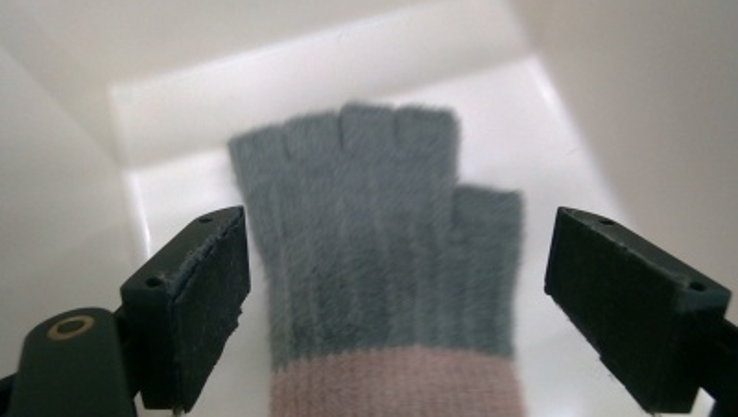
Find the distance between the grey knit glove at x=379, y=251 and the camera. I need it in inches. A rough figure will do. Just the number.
7

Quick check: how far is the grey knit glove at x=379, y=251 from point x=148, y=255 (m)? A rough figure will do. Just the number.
0.10

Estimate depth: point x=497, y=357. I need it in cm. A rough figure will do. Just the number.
16

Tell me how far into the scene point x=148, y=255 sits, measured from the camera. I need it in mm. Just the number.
168

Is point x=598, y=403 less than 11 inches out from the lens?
Yes.

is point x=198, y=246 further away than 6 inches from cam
No.

